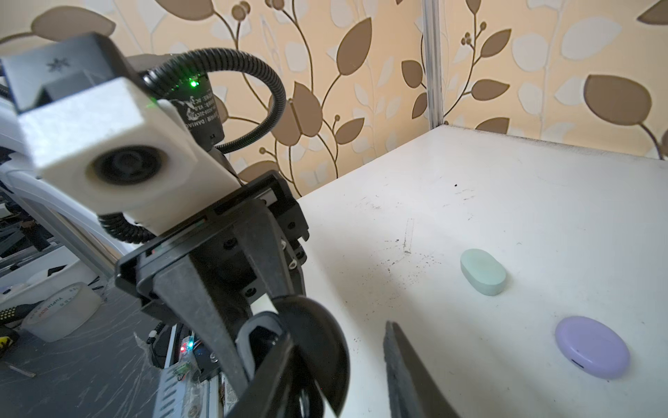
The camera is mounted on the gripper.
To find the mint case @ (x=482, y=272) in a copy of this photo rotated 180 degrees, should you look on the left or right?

left

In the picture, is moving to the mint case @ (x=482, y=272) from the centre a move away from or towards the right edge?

towards

